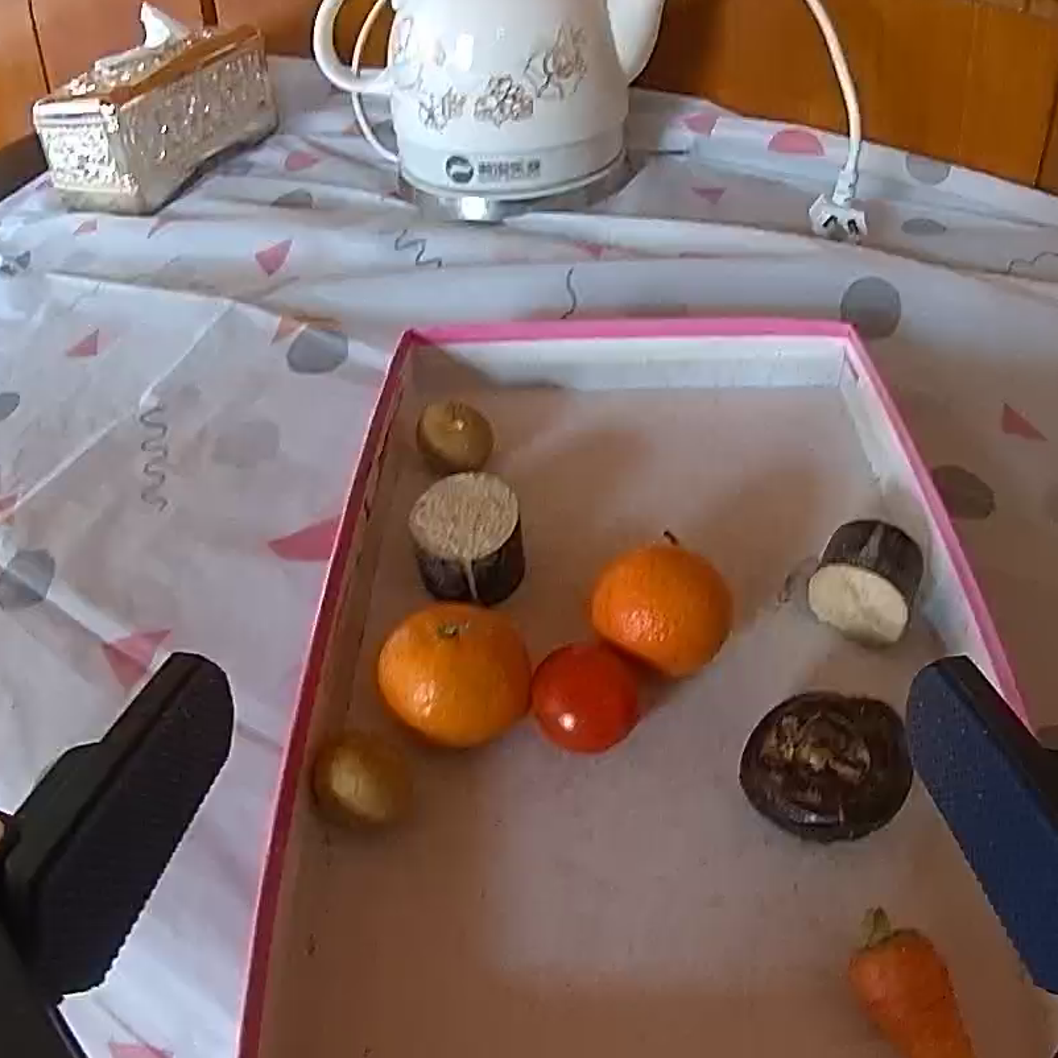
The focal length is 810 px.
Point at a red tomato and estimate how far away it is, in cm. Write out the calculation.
Location: (585, 689)
Edges: (532, 697), (637, 697)
Apparent size = 637 - 532 = 105 px
True size: about 2.8 cm
Distance = focal length * true size / apparent size = 810 * 2.8 / 105 = 21.6 cm
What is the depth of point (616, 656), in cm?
21.0
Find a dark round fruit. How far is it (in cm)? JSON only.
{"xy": [826, 767], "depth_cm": 18.1}
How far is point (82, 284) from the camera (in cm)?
43.7
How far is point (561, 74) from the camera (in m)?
0.428
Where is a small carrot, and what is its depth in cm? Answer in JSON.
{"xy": [900, 975], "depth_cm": 14.0}
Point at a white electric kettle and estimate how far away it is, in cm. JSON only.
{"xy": [511, 70], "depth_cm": 42.0}
